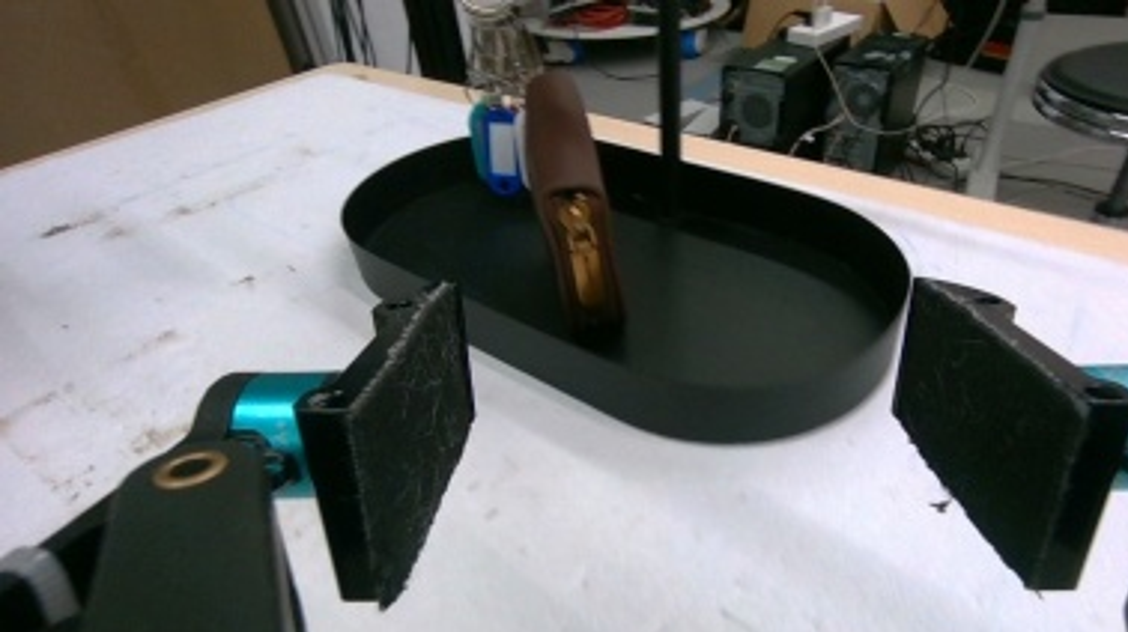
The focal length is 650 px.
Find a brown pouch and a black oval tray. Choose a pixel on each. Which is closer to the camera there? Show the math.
Brown pouch: at (565, 171), depth ≈ 23.4 cm
Black oval tray: at (765, 278), depth ≈ 31.8 cm
Compare the depths: 23.4 < 31.8
Answer: brown pouch
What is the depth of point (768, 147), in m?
1.530
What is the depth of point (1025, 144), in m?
1.852
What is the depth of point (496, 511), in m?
0.221
